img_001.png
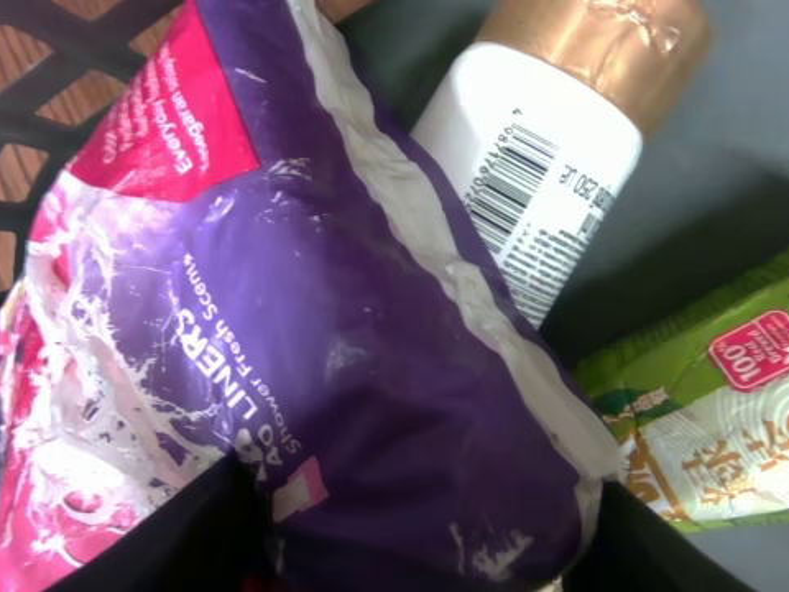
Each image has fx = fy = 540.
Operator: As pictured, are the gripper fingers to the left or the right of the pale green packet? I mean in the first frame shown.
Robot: left
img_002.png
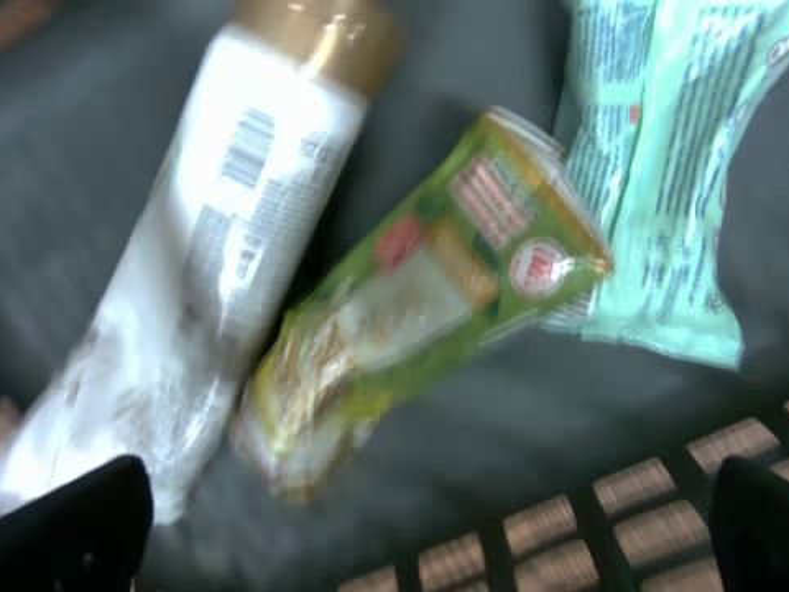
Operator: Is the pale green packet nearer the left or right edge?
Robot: right
